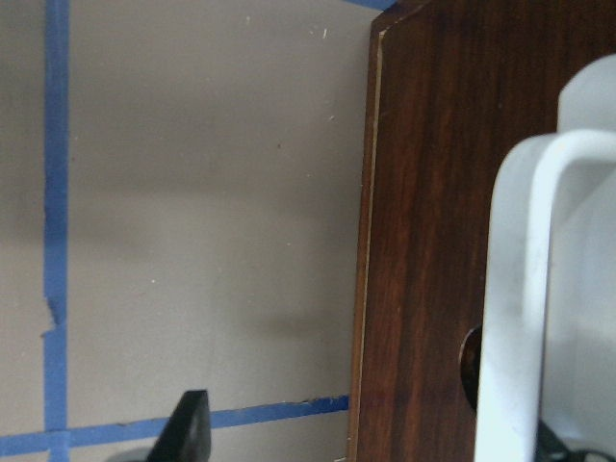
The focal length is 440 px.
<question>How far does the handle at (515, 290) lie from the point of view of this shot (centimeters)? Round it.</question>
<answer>I'd say 11 centimeters.</answer>
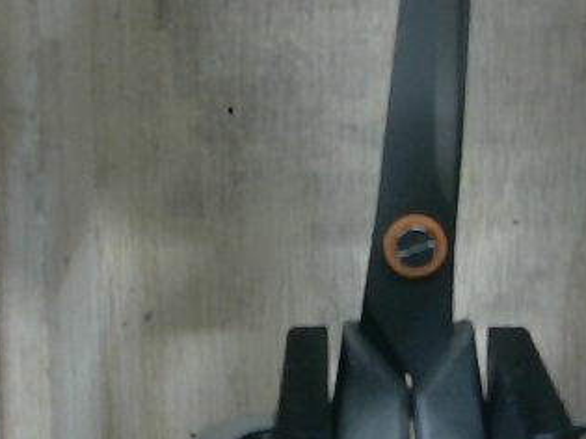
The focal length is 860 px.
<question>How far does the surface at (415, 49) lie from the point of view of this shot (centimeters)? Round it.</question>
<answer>I'd say 14 centimeters.</answer>
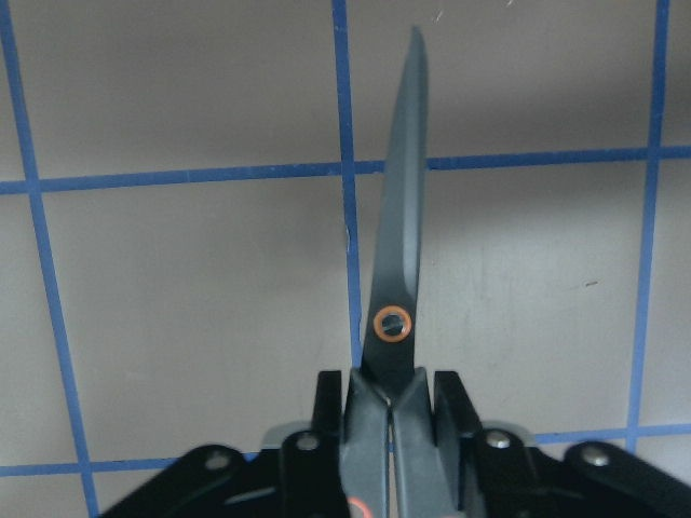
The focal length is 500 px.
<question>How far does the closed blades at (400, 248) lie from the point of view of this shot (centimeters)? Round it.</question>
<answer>I'd say 14 centimeters.</answer>
